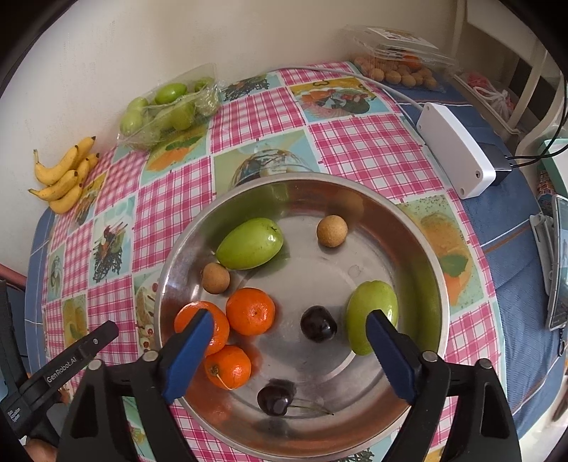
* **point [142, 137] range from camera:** 0.242 m
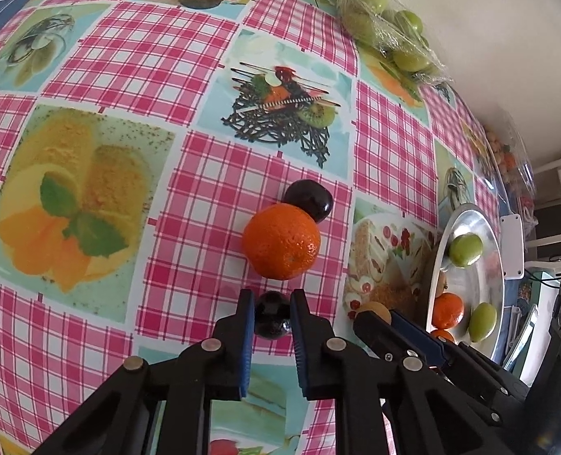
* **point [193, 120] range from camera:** 0.143 m
